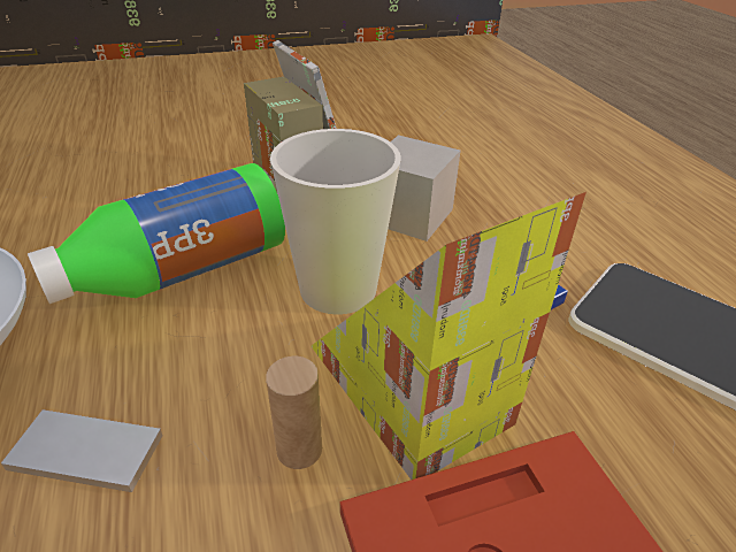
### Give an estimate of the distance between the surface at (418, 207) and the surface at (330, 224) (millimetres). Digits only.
114

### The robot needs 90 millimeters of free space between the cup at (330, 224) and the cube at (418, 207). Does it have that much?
nope

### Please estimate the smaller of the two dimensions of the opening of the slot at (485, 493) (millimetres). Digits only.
14

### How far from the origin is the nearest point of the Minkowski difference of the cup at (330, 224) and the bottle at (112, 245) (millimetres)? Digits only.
18

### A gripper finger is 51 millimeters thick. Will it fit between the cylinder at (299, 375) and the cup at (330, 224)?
yep

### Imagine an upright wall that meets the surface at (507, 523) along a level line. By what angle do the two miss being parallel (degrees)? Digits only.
90

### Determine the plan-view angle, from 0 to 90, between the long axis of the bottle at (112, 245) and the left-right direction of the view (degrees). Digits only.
36

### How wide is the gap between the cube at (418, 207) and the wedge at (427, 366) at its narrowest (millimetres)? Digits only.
75

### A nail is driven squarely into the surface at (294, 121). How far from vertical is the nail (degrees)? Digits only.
90

